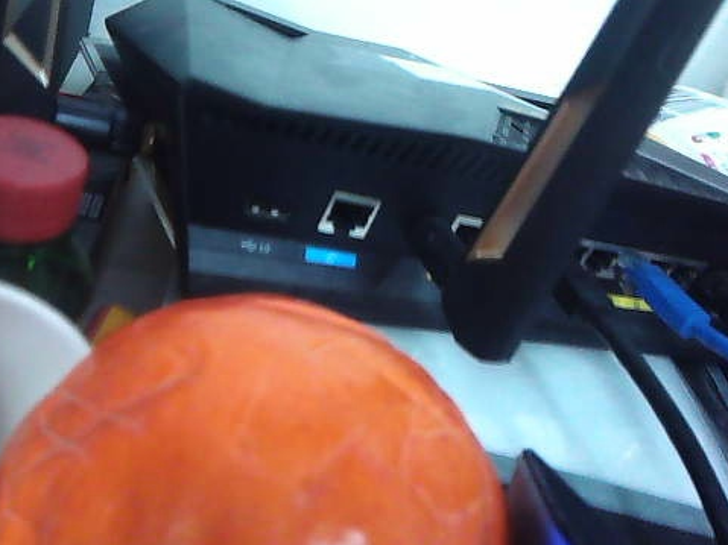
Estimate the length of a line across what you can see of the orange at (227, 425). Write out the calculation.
Real size ≈ 5.9 cm
Edge pixels: (20, 425), (468, 425)
Size in the image = 468 − 20 = 448 px
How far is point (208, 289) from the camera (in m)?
0.18
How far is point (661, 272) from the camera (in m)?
0.24
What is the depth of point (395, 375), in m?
0.09
